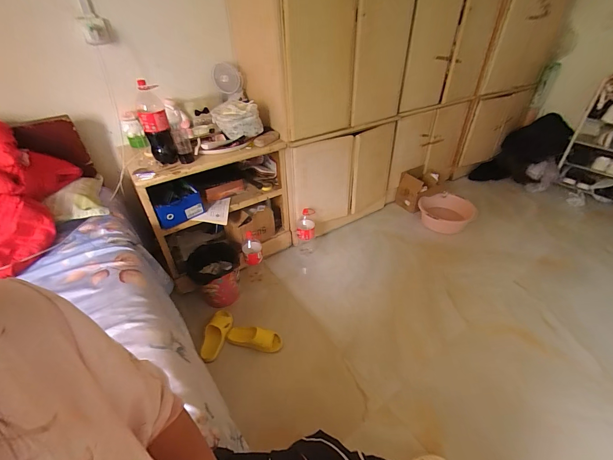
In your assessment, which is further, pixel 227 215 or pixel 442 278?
pixel 442 278

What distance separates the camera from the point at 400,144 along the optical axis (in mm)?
1858

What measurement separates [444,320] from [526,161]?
5.146ft

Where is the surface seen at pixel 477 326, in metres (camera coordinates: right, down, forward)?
(0.820, 0.461, 1.384)

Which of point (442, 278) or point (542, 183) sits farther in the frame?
point (542, 183)

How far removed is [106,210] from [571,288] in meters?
2.304

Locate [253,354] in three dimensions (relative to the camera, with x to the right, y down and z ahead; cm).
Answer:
(-24.1, 56.3, 130.9)

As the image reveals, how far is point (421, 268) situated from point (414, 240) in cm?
21.5

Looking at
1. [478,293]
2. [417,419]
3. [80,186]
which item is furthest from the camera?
[478,293]

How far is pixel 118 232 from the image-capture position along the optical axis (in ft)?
3.484

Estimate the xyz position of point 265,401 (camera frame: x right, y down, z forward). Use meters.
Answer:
(-0.169, 0.699, 1.180)

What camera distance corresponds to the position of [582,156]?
1.974 m

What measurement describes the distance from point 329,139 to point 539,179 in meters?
1.730

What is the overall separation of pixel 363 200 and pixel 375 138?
388mm

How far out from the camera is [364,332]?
134.7 cm

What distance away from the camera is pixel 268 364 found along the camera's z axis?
50.49 inches

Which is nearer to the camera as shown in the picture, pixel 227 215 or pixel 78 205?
pixel 78 205

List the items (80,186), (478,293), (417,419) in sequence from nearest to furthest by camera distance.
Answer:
1. (417,419)
2. (80,186)
3. (478,293)

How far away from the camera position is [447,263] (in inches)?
67.37

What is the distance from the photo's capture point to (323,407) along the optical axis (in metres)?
1.152

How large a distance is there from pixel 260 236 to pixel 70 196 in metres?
0.857

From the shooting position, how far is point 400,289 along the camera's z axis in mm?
1569

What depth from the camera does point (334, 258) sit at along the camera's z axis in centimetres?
177.9
